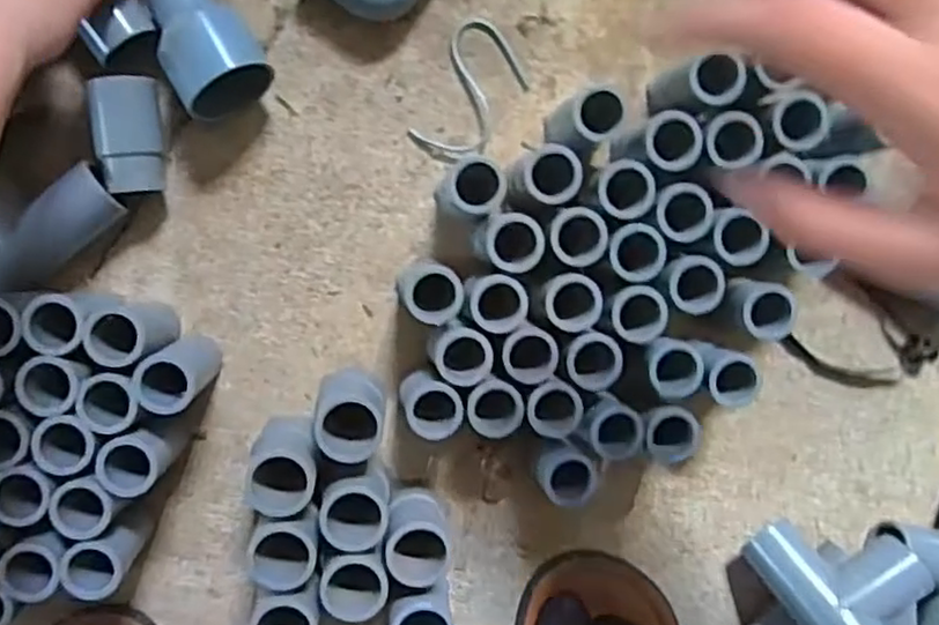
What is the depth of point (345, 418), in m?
0.379
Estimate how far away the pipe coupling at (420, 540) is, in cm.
40.6
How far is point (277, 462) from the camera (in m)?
0.379
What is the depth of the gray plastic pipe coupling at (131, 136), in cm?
39.4
